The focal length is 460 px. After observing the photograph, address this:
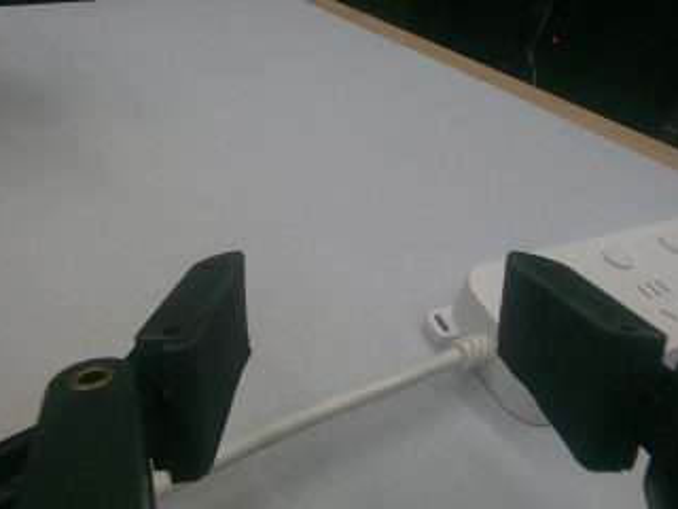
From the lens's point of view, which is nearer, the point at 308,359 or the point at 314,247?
the point at 308,359

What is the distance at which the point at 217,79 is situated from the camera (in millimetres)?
401

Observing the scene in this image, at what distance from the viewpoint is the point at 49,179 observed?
10.61 inches

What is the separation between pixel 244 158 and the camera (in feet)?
1.027

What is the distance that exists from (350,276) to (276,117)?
0.178 metres

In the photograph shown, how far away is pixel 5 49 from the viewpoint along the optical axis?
15.42 inches

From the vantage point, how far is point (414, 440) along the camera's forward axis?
0.587 ft

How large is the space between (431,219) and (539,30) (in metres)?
1.820

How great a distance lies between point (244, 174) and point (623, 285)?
8.63 inches

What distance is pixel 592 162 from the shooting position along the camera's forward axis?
36.4cm

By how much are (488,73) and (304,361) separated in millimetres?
467

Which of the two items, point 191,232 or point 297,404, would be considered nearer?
point 297,404

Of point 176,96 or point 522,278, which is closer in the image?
point 522,278

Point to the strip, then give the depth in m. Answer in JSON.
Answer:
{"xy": [666, 287], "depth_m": 0.217}

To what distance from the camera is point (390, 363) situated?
0.204m

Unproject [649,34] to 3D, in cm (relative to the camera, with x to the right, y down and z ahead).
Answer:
(101.6, -71.8, 153.4)

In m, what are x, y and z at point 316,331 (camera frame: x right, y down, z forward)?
(-0.010, 0.036, 0.212)

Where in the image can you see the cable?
(342, 404)

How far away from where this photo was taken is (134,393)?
6.0 centimetres
